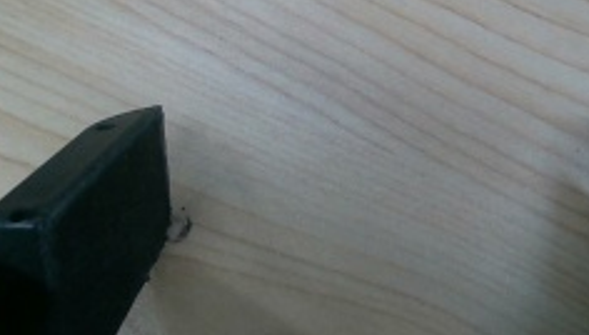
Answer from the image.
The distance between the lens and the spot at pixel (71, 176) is 69 mm.
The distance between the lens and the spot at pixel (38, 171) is 71 mm.
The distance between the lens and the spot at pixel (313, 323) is 98 mm.
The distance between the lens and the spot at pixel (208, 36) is 122 mm.
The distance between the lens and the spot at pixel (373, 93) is 114 mm.
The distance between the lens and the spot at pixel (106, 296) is 74 mm.
